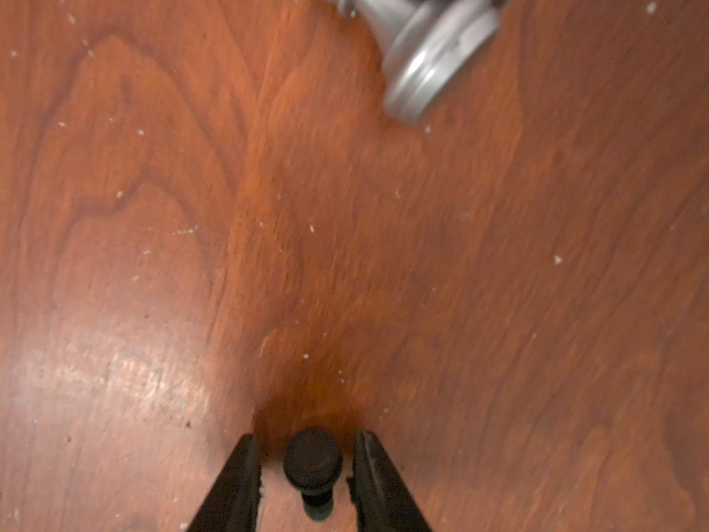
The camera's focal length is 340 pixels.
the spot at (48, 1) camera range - 6.6 centimeters
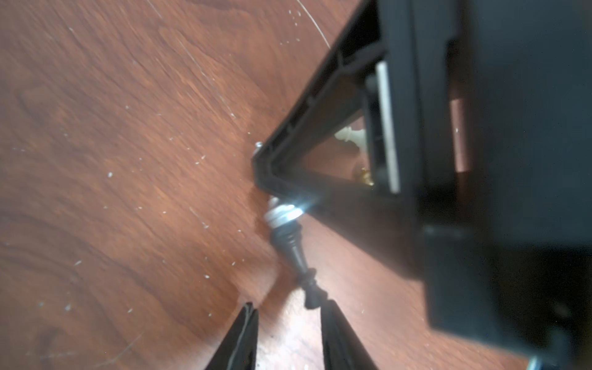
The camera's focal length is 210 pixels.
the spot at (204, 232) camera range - 10.7 centimeters
